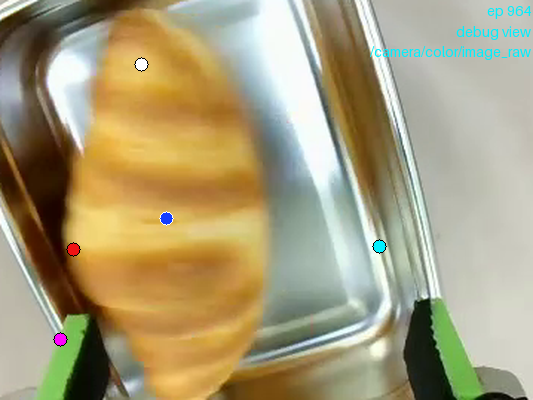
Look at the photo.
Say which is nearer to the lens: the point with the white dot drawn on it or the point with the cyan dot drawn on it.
The point with the white dot drawn on it
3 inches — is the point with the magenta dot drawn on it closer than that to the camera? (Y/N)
N
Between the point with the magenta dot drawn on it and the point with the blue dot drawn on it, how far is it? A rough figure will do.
Roughly 2 inches
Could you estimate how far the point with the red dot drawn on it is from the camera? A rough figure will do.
Roughly 6 inches
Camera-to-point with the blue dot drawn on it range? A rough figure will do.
Roughly 6 inches
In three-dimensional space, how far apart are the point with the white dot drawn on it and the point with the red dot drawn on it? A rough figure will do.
Roughly 2 inches
